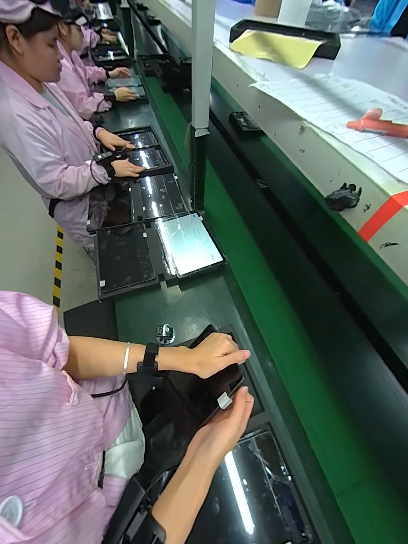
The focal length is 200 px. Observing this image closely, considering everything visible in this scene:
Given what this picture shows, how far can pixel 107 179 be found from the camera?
0.86m

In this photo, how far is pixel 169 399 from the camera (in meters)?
0.50

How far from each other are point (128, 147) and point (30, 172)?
0.48m

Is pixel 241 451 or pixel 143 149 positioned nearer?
pixel 241 451

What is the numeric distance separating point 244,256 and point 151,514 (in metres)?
0.64

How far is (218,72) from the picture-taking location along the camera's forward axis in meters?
0.45

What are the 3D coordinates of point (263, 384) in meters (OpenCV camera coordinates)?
(0.153, 0.291, 0.517)

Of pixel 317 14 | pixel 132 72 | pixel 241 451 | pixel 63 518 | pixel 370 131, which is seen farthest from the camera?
pixel 132 72

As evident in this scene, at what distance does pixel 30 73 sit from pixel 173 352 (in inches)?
42.11

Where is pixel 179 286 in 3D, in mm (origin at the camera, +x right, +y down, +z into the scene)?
(-79, 49, 655)

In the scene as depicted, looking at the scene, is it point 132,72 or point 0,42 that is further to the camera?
point 132,72

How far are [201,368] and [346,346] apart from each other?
57.0 centimetres

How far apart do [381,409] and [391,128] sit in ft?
2.25

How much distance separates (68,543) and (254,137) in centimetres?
161.5

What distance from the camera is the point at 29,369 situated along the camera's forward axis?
0.659ft

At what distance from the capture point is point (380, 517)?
41.4cm

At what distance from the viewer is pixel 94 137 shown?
1.02 meters

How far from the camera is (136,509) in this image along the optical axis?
0.26 metres

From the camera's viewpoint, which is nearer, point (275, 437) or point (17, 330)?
point (17, 330)

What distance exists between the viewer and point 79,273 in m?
1.52

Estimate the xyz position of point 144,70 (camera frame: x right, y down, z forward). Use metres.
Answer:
(-0.542, -1.844, 1.830)

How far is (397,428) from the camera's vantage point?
517mm

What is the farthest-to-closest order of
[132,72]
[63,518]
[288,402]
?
[132,72] > [288,402] > [63,518]
